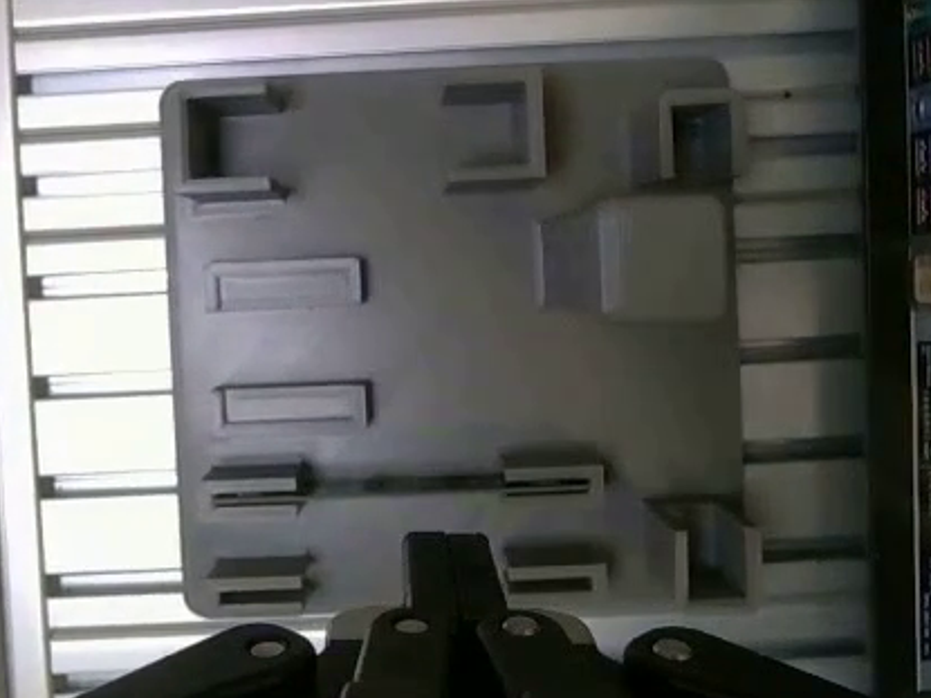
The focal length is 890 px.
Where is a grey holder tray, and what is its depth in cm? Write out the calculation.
Position in the image: (454, 288)
Edges: (172, 356), (735, 331)
Size in the image = sqrt((735 - 172)^2 + (356 - 331)^2) = 564 px
Physical size ≈ 21.6 cm
Depth = focal length * physical size / size in the image = 890 * 21.6 / 564 = 34.1 cm
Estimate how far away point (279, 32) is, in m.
0.345
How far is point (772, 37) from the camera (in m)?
0.340
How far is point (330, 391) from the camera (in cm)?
32.9
